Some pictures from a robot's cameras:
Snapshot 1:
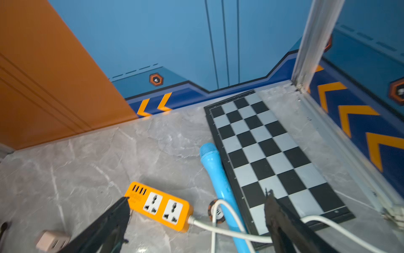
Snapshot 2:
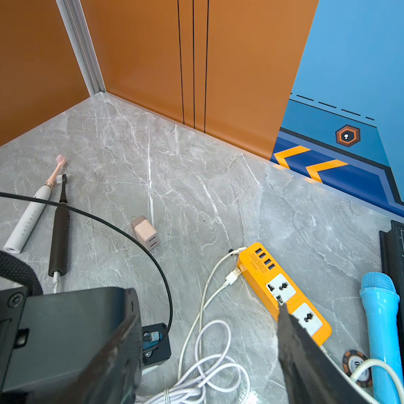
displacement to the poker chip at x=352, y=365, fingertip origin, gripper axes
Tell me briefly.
7.8 inches right, 9.8 inches down and 4.9 inches forward.
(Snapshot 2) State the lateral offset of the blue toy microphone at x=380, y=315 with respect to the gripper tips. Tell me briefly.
It's 9.6 inches right.
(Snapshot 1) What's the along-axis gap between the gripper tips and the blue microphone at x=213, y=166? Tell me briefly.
6.9 inches or so.
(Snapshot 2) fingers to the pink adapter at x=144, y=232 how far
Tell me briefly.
Around 12.2 inches, I'd say.
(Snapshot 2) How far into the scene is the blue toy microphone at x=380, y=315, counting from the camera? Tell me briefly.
It's 12.9 inches away.
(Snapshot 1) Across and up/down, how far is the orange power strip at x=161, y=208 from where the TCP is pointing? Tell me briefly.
Correction is 3.0 inches left and 7.4 inches down.
